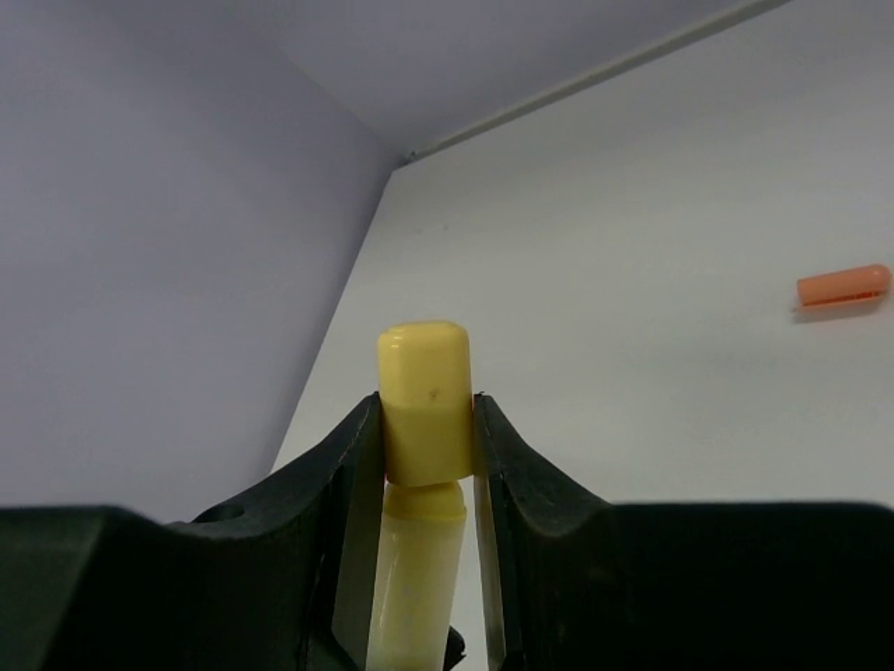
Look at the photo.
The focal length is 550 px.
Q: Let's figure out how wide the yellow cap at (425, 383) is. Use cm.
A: 2.3 centimeters
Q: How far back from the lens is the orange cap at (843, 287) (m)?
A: 0.285 meters
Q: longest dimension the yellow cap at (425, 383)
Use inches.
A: 1.6 inches
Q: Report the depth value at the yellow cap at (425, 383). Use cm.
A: 13.7 centimeters
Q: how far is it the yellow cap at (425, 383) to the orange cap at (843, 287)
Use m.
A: 0.261 meters
